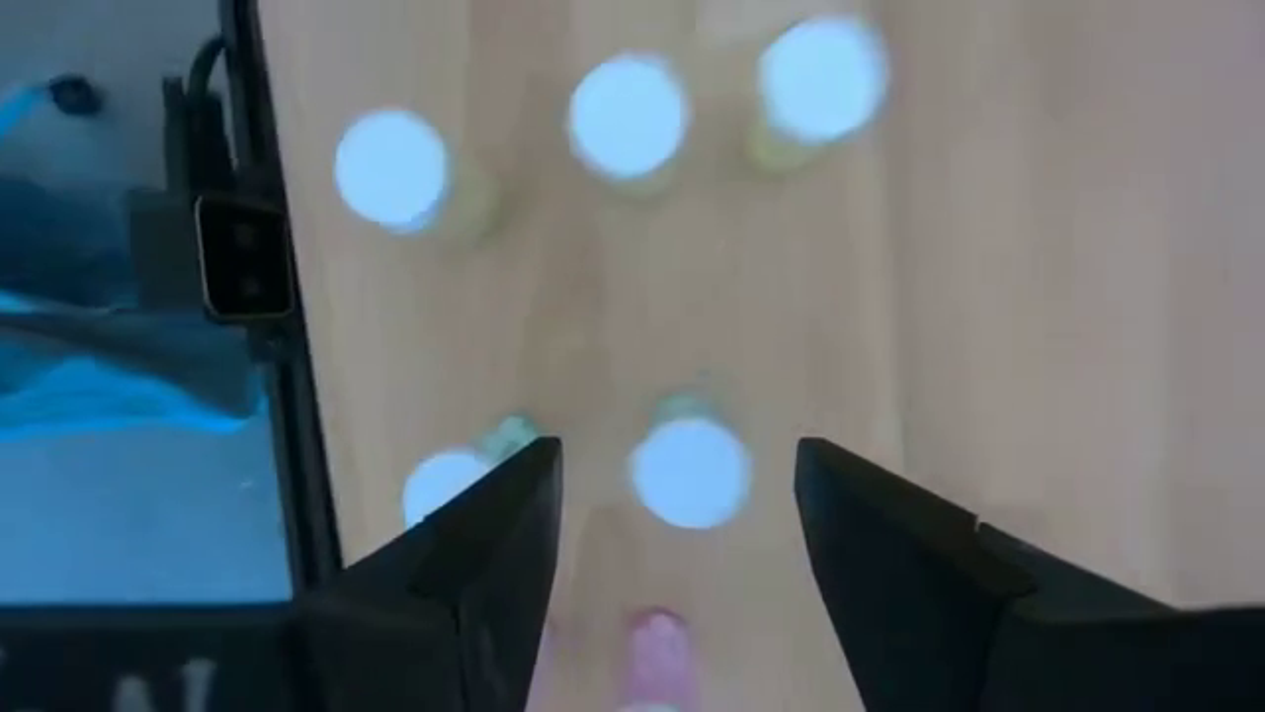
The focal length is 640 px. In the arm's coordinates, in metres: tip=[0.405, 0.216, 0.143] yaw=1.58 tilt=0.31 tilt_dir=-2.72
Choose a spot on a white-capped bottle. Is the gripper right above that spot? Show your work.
White-capped bottle: pixel (690, 475)
Spot straight below the gripper: (696, 422)
Offset right in the picture ≈ -0.001 m
Offset up in the picture ≈ -0.012 m
Picture right, in the arm's axes = (cos(yaw), sin(yaw)) = (cos(1.58), sin(1.58)) = (-0.009, 1.000)
Picture up, in the arm's axes = (-sin(yaw), cos(yaw)) = (-1.000, -0.009)
Move = offset right · picture right + offset up · picture up = -0.001 · (-0.009, 1.000) + (-0.012) · (-1.000, -0.009) = (0.012, -0.001) m
Target = tip + move = (0.405, 0.216) + (0.012, -0.001) = (0.417, 0.215) m
Distance to move = √(0.012² + (-0.001)²) = 0.012 m
Lined up (within 0.02 m)? 0.012 < 0.02, so yes
